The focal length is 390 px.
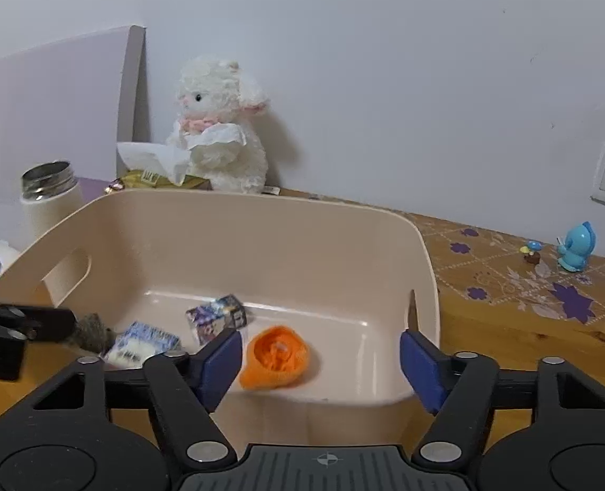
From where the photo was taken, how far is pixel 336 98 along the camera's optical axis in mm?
542

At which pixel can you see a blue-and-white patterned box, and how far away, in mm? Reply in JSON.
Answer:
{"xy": [141, 342], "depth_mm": 274}

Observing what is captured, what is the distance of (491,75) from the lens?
0.441 meters

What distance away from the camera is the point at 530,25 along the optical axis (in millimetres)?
387

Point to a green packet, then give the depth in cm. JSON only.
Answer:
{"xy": [91, 329], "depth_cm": 29.5}

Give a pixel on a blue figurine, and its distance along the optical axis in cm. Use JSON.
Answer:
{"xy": [576, 247], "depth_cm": 42.4}

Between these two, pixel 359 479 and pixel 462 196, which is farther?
pixel 462 196

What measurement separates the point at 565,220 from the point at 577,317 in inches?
7.37

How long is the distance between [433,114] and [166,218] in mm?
370

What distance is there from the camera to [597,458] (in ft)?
0.145

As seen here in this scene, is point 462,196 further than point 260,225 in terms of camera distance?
Yes

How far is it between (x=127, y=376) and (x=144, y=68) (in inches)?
27.56

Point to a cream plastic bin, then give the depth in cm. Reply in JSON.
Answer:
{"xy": [276, 239], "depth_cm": 34.5}

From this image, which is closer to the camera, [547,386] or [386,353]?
[547,386]

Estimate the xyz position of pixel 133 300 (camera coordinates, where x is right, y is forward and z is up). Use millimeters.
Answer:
(-173, 376, -55)

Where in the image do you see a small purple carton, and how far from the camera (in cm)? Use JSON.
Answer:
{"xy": [216, 316], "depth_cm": 33.5}

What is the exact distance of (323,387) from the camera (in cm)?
29.6

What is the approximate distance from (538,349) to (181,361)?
13.90 inches

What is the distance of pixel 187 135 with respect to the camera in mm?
533

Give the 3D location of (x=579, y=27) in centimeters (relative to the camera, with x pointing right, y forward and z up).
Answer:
(35.0, 35.7, 28.3)

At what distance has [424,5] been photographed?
430 mm

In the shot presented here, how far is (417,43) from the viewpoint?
1.508 feet
